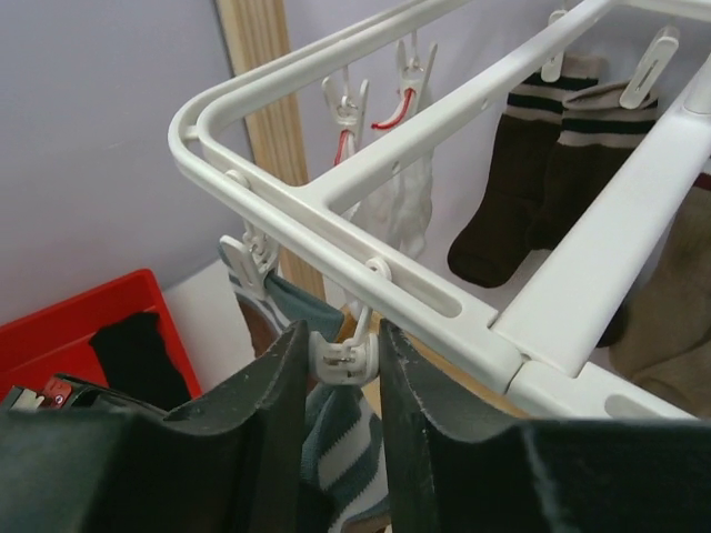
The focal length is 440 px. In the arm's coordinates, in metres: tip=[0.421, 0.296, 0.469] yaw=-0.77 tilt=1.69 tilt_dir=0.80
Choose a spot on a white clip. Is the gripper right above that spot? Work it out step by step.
White clip: at (347, 358)
Going straight down, the gripper lands at: (344, 329)
Error right in the picture ≈ 0.002 m
Error up in the picture ≈ -0.015 m
Picture right, in the arm's axes = (cos(yaw), sin(yaw)) = (cos(-0.77), sin(-0.77)) = (0.718, -0.696)
Picture up, in the arm's axes = (-sin(yaw), cos(yaw)) = (0.696, 0.718)
Move = error right * picture right + error up * picture up = 0.002 * (0.718, -0.696) + (-0.015) * (0.696, 0.718) = (-0.009, -0.012) m
Target = tip + move = (0.421, 0.296) + (-0.009, -0.012) = (0.412, 0.284) m
Length of the move = sqrt((-0.009)^2 + (-0.012)^2) = 0.015 m
Lined up (within 0.02 m)? 0.015 < 0.02, so yes
